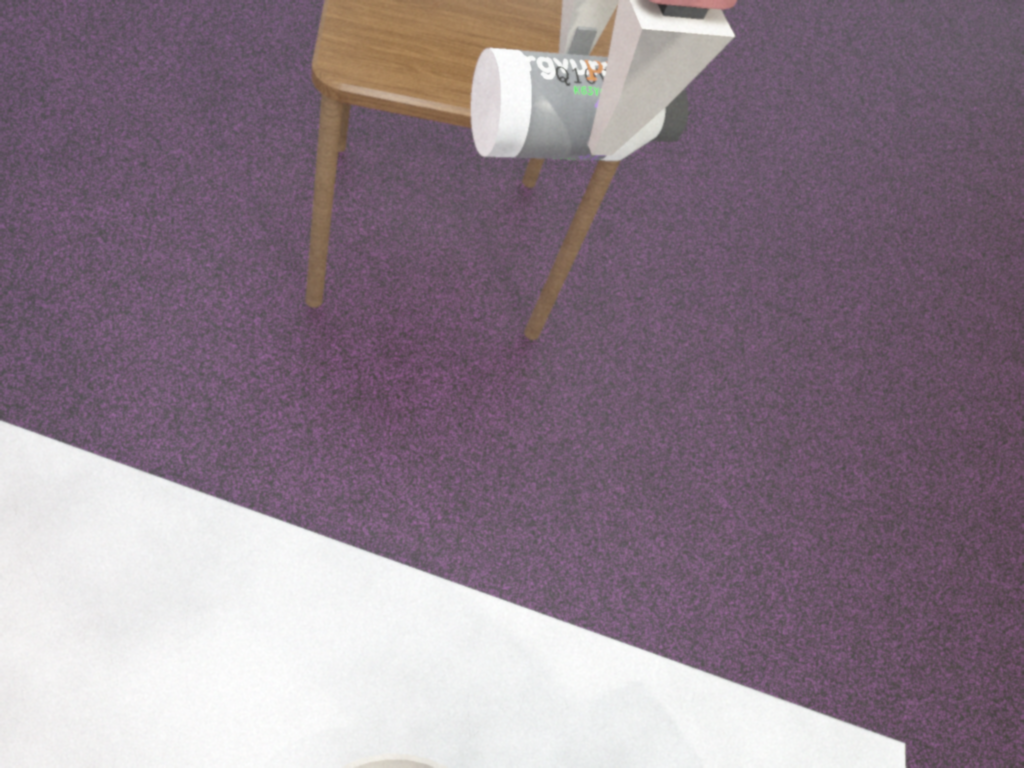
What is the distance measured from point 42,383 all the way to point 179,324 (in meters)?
0.21

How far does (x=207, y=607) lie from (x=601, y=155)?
1.184 feet

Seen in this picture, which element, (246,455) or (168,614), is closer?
(168,614)

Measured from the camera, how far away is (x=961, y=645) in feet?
4.54

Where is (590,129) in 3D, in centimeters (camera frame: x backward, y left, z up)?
(-42.6, -3.9, 12.7)

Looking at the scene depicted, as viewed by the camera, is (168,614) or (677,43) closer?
(677,43)

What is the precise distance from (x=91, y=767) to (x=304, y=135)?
4.488 feet

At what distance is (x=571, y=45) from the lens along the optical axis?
0.44 metres

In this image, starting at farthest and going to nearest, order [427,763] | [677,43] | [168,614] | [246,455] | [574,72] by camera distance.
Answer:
[246,455]
[168,614]
[427,763]
[574,72]
[677,43]

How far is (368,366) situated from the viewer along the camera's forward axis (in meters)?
1.39

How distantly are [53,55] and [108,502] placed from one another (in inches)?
54.44

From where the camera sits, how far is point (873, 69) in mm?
2300

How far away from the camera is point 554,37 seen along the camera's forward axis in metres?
1.22

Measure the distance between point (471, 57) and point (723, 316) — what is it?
75.2 centimetres

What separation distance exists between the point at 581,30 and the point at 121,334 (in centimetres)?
109.1

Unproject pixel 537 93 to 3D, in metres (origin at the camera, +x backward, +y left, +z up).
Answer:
(-0.411, -0.012, 0.140)

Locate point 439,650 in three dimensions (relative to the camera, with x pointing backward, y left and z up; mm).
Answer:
(-553, 47, -173)

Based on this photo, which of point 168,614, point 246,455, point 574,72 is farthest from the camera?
point 246,455

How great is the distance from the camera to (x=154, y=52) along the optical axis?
5.456 ft

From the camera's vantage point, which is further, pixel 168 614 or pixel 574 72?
pixel 168 614

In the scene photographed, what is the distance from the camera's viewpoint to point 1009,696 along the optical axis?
1355mm

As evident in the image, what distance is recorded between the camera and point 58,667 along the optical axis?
49.4cm

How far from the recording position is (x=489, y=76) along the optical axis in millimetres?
421
